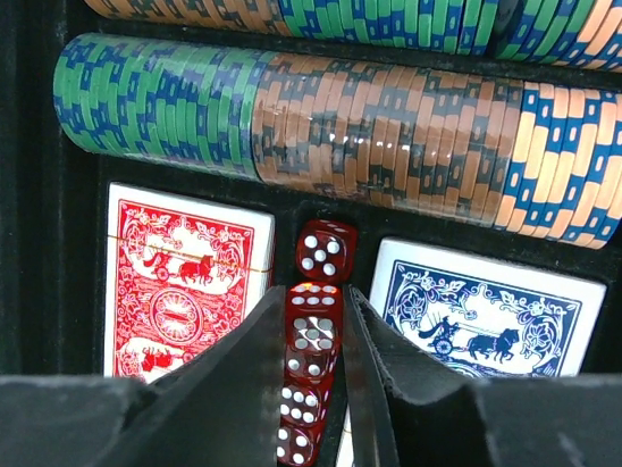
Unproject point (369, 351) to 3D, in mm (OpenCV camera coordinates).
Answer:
(12, 24, 90)

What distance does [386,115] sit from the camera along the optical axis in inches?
4.44

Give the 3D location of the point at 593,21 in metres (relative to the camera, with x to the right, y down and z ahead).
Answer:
(0.063, -0.047, 0.098)

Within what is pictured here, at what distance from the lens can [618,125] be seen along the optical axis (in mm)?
99

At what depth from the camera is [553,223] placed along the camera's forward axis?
108 mm

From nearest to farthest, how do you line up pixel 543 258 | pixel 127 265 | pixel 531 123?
1. pixel 531 123
2. pixel 543 258
3. pixel 127 265

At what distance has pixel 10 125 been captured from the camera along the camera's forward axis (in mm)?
143

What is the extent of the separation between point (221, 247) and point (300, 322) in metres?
0.038

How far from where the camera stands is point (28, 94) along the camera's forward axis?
0.473 ft

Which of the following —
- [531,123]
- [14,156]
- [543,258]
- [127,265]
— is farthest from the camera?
[127,265]

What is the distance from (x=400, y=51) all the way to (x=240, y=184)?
0.212 feet

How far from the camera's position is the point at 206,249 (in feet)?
0.515

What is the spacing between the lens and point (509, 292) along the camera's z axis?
5.06 inches

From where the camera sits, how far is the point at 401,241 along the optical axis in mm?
137

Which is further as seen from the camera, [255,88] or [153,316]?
[153,316]

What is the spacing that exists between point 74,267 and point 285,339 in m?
0.087

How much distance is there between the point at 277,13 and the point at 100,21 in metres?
0.067

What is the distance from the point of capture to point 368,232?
14.1cm

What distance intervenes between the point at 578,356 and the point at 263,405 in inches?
3.70

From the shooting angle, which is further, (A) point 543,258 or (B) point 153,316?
(B) point 153,316

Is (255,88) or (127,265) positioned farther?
(127,265)

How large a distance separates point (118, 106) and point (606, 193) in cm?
13.3

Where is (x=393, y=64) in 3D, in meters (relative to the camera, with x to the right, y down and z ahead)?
(0.023, -0.048, 0.127)
